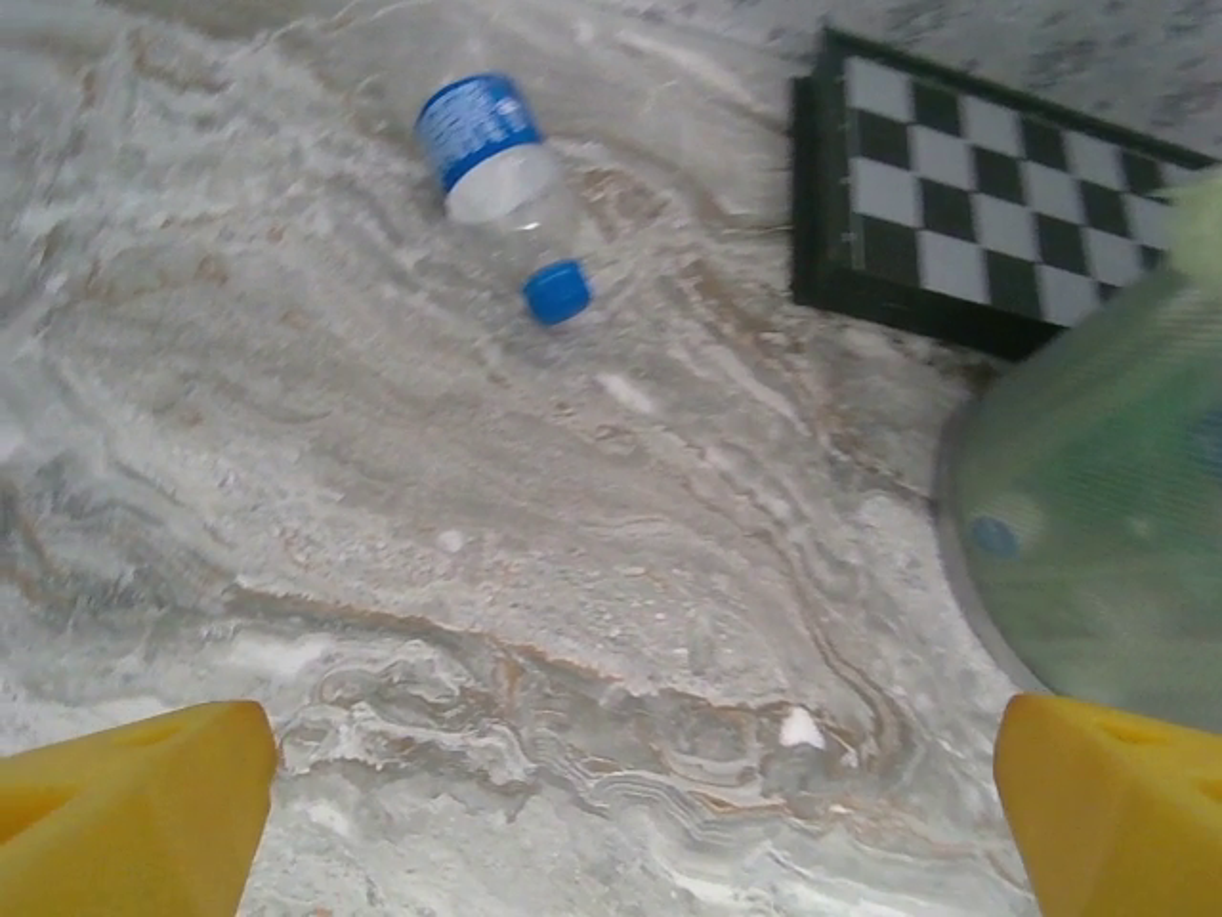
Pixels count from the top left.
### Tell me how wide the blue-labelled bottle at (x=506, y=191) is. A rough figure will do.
~6 cm

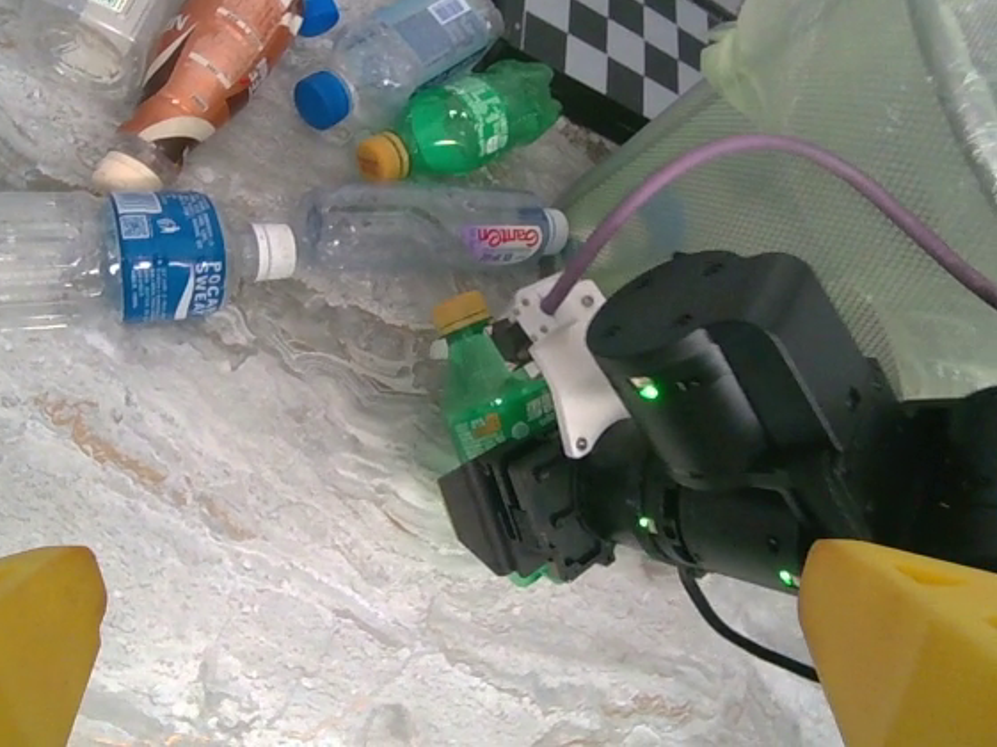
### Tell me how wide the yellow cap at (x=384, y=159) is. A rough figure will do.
~3 cm

